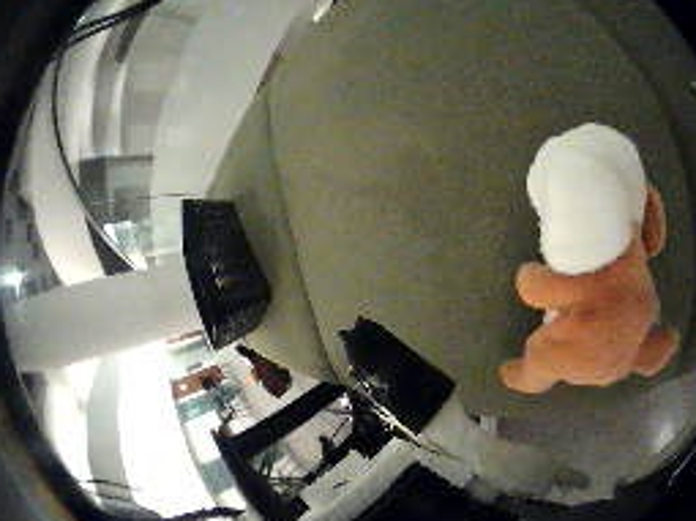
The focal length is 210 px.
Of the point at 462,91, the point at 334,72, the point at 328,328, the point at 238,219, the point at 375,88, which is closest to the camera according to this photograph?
the point at 462,91

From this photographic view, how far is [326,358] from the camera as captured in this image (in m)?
0.39

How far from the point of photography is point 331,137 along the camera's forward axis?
0.27 m

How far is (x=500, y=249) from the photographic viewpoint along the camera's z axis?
155 mm

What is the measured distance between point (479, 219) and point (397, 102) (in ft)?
0.53

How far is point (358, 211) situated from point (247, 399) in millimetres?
6243

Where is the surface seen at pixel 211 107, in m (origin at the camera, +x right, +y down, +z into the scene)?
(-1.509, -1.582, 1.616)

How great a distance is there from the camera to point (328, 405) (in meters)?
0.49

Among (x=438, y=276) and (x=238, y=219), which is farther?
(x=238, y=219)

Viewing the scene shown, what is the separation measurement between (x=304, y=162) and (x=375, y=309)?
258 mm

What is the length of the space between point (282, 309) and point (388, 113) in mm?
433

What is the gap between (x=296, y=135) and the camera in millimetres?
324

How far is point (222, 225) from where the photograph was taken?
0.48 meters

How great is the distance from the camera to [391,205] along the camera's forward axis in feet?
0.74

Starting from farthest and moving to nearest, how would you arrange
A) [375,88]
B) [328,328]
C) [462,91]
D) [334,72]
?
[328,328] > [334,72] > [375,88] > [462,91]

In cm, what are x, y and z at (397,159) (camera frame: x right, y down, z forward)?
(5.2, -11.2, 20.8)

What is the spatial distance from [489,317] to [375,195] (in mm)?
186

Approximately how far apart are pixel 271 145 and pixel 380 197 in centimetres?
29.9

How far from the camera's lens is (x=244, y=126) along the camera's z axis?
478 mm

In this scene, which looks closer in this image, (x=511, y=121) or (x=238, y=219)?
(x=511, y=121)

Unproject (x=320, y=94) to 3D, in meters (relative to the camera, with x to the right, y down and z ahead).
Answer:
(-0.051, -0.262, 0.267)

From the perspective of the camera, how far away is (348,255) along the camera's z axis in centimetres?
28.9

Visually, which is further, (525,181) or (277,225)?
(277,225)
